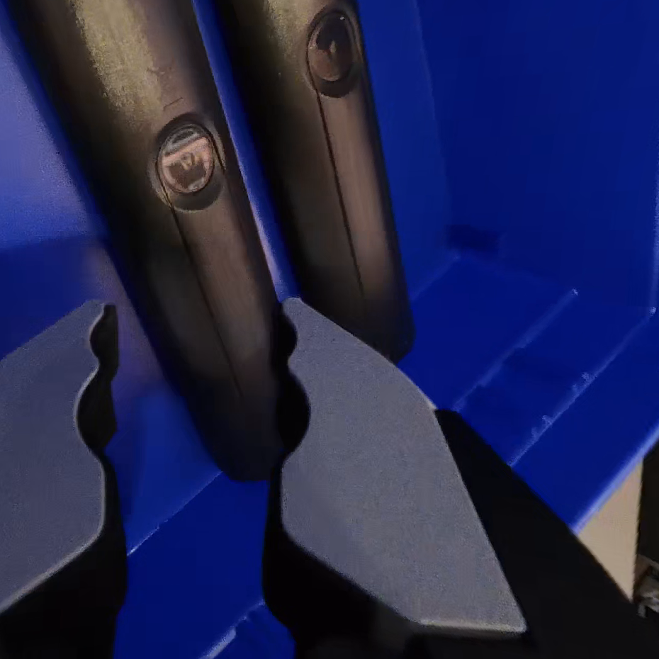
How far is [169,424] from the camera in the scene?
0.650 feet

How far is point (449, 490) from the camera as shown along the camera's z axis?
0.280ft

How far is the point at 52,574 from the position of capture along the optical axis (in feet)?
0.200

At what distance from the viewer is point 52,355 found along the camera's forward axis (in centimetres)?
9.8

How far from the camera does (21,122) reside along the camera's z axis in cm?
13.3

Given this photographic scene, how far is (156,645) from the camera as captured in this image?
175 mm
